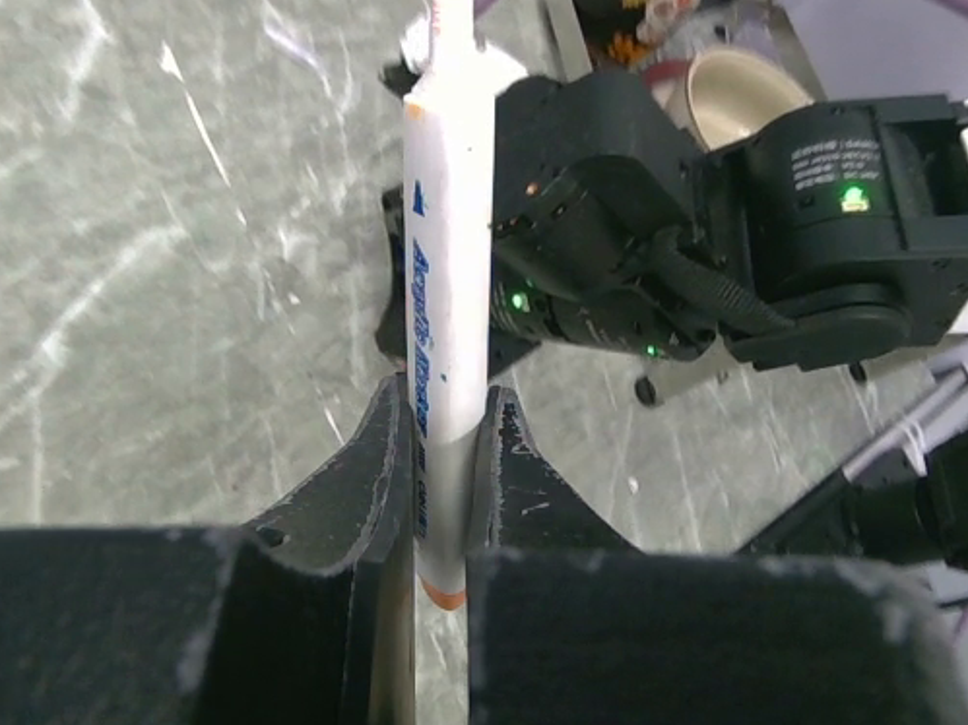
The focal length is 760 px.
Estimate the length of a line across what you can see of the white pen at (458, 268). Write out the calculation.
Real size ≈ 1.2 cm
Opposite edges: (406, 268), (489, 268)
Apparent size = 489 - 406 = 83 px
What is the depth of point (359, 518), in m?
0.081
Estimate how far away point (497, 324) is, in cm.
32.9
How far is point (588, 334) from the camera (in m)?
0.299
